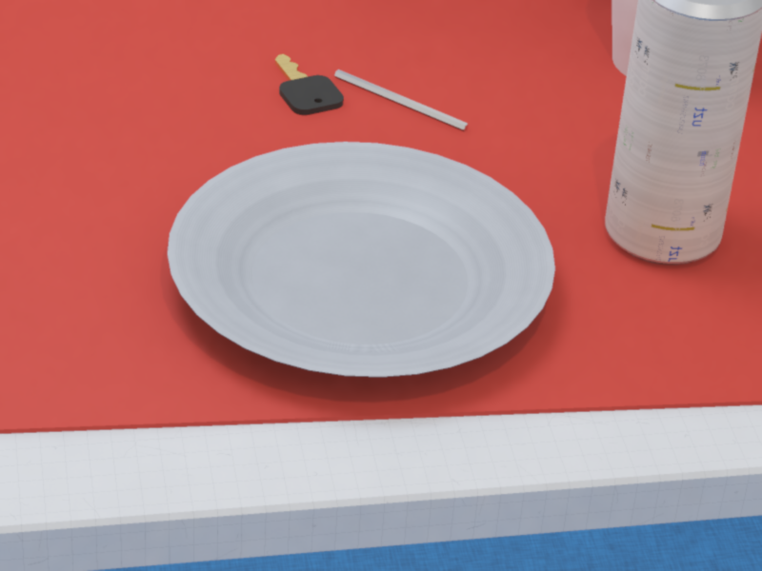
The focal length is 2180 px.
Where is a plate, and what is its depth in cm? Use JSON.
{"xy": [361, 259], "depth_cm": 95.5}
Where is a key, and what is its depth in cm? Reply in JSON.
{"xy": [307, 89], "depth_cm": 106.1}
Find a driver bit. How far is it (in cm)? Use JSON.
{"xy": [401, 100], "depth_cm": 105.9}
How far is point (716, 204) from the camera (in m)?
0.954
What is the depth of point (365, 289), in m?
0.938
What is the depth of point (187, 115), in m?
1.044
